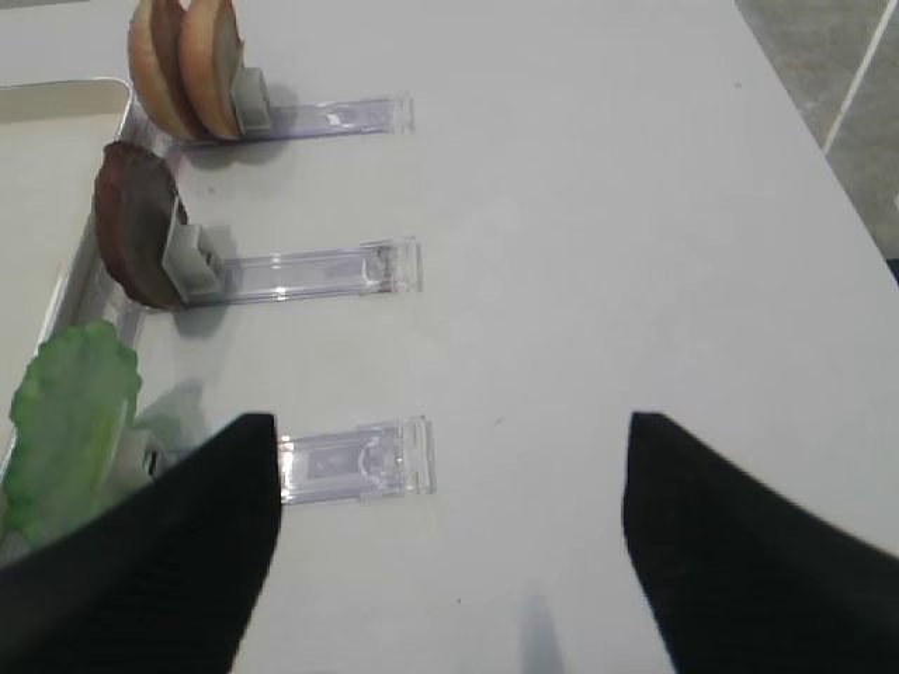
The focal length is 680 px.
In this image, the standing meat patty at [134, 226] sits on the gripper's left.
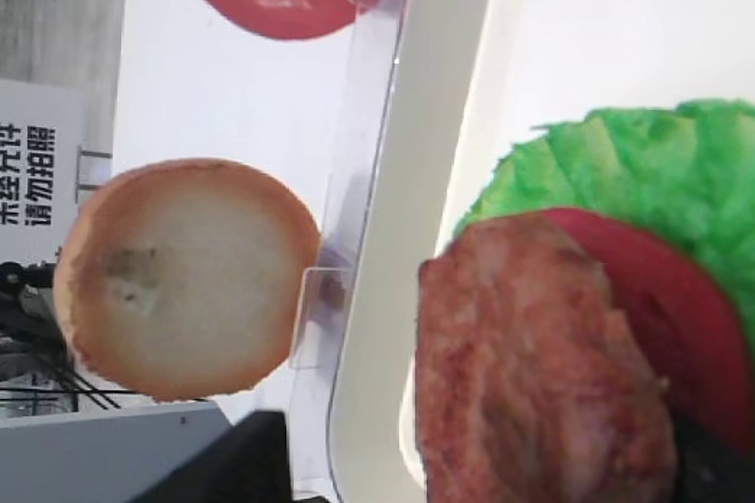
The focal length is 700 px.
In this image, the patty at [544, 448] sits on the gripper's right.
